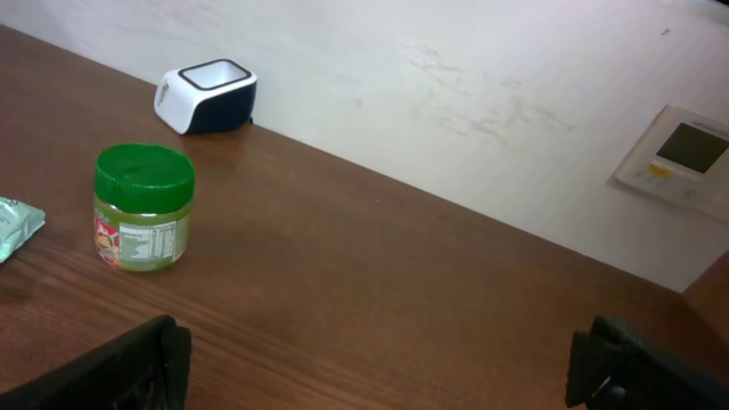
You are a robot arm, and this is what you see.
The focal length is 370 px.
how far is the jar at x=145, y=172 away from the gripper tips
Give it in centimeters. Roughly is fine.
24 centimeters
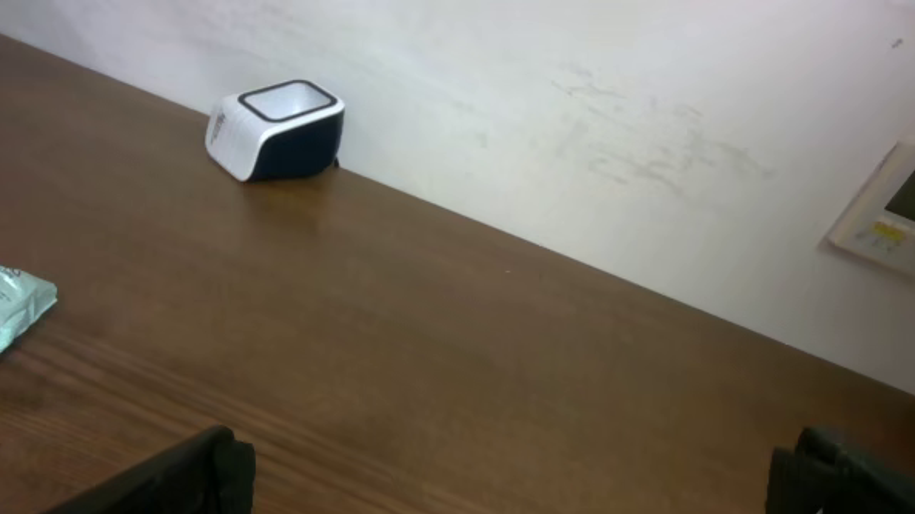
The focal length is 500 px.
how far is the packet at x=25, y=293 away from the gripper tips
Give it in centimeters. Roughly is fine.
30 centimeters
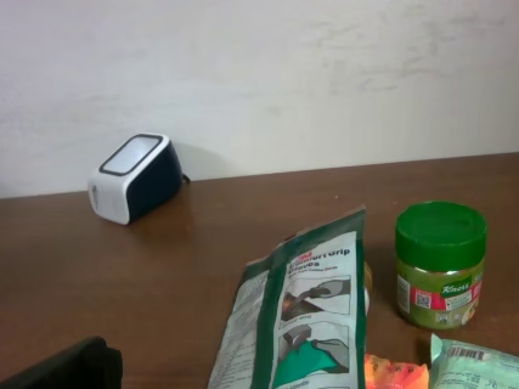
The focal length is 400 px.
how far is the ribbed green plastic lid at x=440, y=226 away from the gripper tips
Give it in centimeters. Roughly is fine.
22 centimeters
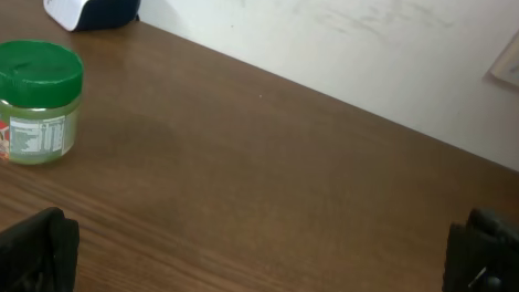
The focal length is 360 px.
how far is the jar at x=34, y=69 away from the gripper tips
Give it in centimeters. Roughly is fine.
24 centimeters
